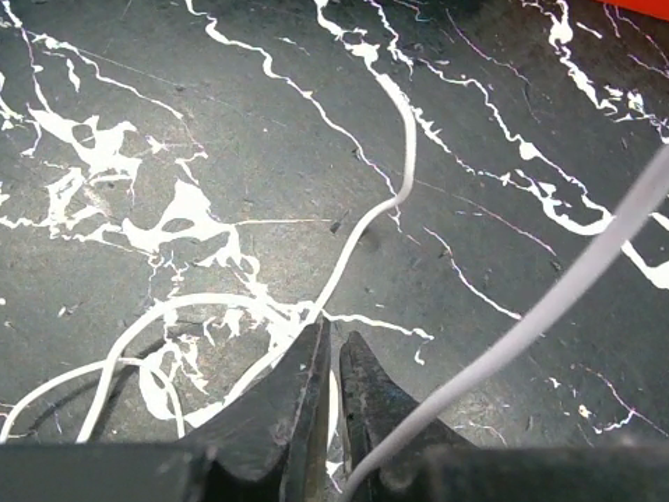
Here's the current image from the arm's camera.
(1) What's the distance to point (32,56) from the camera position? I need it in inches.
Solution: 8.0
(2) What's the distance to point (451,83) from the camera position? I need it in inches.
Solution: 8.8
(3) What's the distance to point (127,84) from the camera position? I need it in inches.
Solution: 8.1
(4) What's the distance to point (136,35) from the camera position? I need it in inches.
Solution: 8.3
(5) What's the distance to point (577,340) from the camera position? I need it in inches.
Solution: 7.9
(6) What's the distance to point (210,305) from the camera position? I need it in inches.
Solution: 7.4
